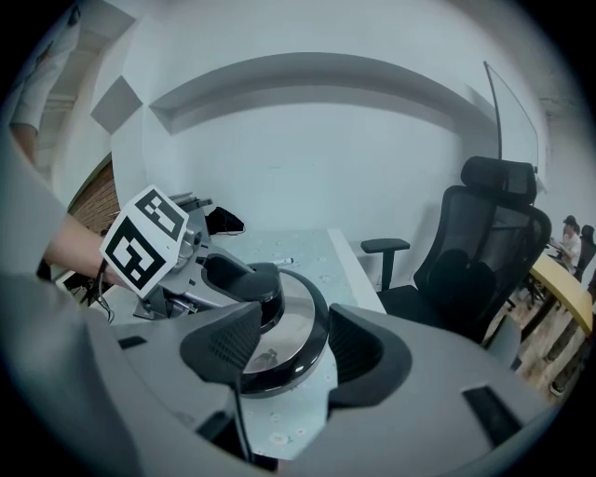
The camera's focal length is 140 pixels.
The scene depth at the spot at pixel (403,158) is 548 mm.
The spot at pixel (383,279) has a depth from the camera of 633 mm.
The picture puts the spot at pixel (365,176) at a depth of 597 mm.
From where the picture was taken, the spot at pixel (233,119) is about 507 mm away.
In this photo, of the spot at pixel (280,234) and the spot at pixel (185,219), the one closer to the camera is the spot at pixel (185,219).
The z-distance from the camera to the spot at pixel (250,120) is 513 mm.
